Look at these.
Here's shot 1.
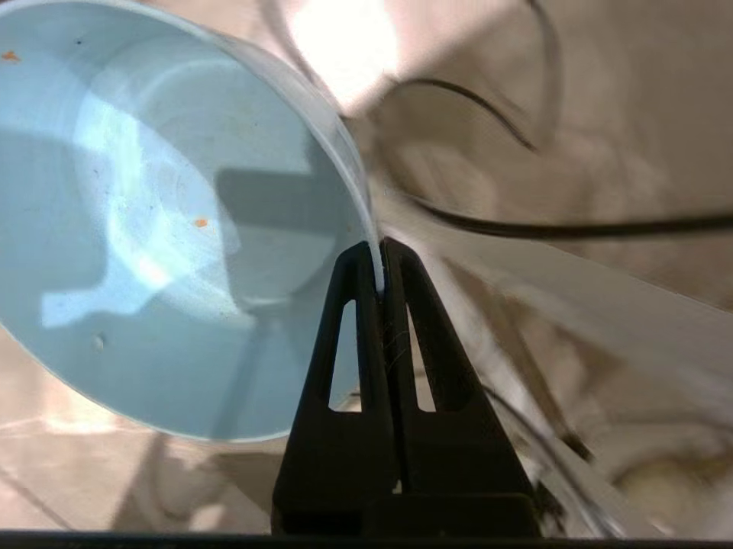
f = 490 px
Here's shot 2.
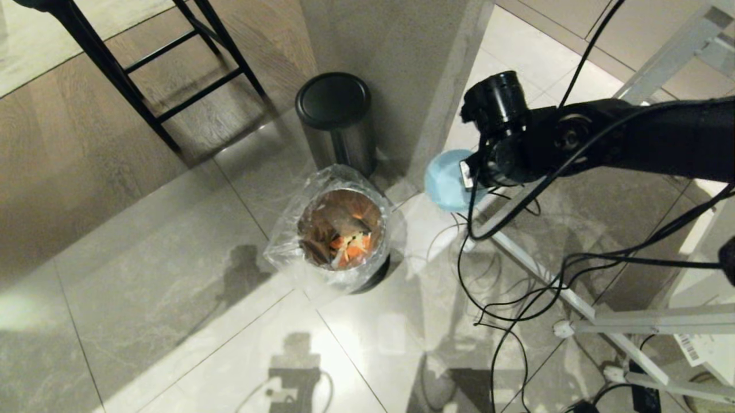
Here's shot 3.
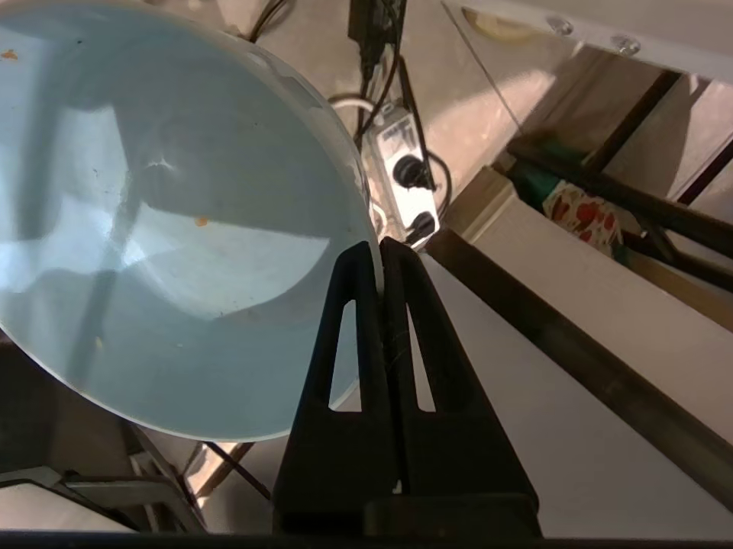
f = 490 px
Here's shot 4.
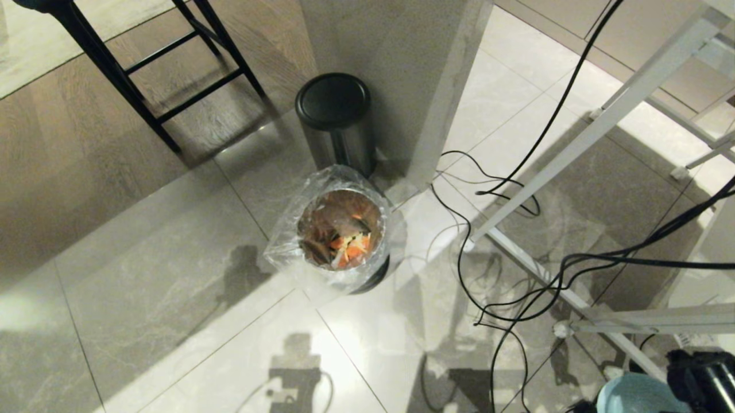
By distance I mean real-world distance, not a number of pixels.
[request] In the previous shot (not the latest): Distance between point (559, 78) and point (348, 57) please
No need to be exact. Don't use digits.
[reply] Forty-four centimetres
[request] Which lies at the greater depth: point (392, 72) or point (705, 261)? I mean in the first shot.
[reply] Point (705, 261)
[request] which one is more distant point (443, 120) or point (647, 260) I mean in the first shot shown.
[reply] Point (647, 260)
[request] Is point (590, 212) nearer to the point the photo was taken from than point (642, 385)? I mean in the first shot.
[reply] Yes
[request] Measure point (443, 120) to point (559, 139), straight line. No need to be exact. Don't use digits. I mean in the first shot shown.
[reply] Sixteen centimetres
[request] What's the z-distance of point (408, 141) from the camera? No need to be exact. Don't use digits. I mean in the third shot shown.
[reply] Sixty-eight centimetres
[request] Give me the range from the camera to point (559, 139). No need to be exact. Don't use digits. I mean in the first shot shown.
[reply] Sixty-three centimetres
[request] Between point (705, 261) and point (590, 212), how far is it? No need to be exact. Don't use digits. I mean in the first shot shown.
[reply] Twenty-four centimetres
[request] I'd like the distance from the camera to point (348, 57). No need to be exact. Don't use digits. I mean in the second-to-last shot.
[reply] Fifty-six centimetres
